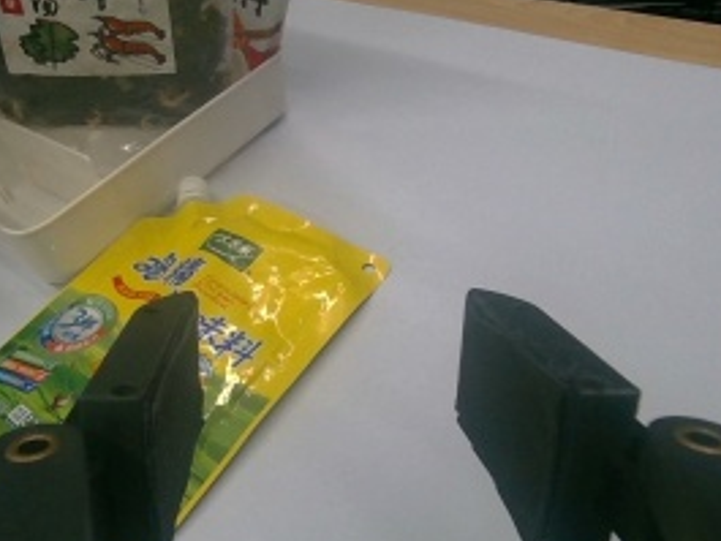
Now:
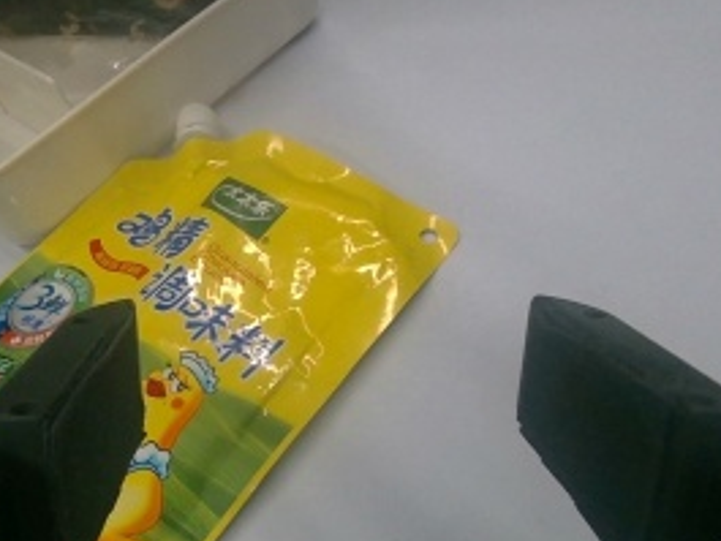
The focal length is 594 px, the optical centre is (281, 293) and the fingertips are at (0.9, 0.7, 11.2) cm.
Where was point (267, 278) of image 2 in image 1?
[250, 299]
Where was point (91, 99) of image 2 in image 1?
[116, 171]
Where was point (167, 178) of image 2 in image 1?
[171, 230]
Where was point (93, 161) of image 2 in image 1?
[115, 218]
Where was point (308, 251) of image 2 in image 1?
[280, 279]
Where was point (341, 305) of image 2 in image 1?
[304, 317]
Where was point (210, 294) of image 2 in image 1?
[208, 311]
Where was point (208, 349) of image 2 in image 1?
[207, 348]
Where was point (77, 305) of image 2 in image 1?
[105, 323]
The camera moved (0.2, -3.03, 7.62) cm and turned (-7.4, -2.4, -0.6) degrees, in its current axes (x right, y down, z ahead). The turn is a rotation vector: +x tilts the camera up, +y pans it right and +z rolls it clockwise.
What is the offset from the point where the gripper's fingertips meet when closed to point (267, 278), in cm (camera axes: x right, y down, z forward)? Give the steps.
Match in image 1: (250, 299)
Lens distortion: small
Without the rotation = (250, 299) rotated by (7.4, 2.4, 0.6) degrees = (275, 222)
Shift in y = 222 − 278 = -56 px
Pixels from centre = 222 − 293 = -71 px
Depth = (focal length × move down − pixels from centre × move ahead) / shift = (594 × (-3.03) − (-71) × 7.62) / (-56) = (-1799.82 − (-541.02)) / (-56) = -1258.8 / (-56) = 22.5 cm
Right of the camera = (x − centre x) × depth / focal length = (267 − 281) × 22.5 / 594 = -0.5 cm
Down from the camera = (y − centre y) × depth / focal length = (278 − 293) × 22.5 / 594 = -0.6 cm
From the fingertips = (right, down, depth) − fingertips = (-0.5, -0.6, 22.5) − (0.9, 0.7, 11.2) = (-1.4, -1.3, 11.3) cm
Is that point where the fingertips would close? no
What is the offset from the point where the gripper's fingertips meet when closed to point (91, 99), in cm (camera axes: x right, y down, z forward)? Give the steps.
Match in image 1: (116, 171)
Lens distortion: small
Without the rotation = (116, 171) rotated by (7.4, 2.4, 0.6) degrees = (139, 89)
Shift in x = 139 − 91 = 48 px
Pixels from centre = 139 − 281 = -142 px
Depth = (focal length × move right − pixels from centre × move ahead) / shift = (594 × 0.2 − (-142) × 7.62) / 48 = (118.8 − (-1082.04)) / 48 = 1200.84 / 48 = 25.0 cm
Right of the camera = (x − centre x) × depth / focal length = (91 − 281) × 25.0 / 594 = -8.0 cm
Down from the camera = (y − centre y) × depth / focal length = (99 − 293) × 25.0 / 594 = -8.2 cm
From the fingertips = (right, down, depth) − fingertips = (-8.0, -8.2, 25.0) − (0.9, 0.7, 11.2) = (-8.9, -8.9, 13.8) cm
Is that point where the fingertips would close? no
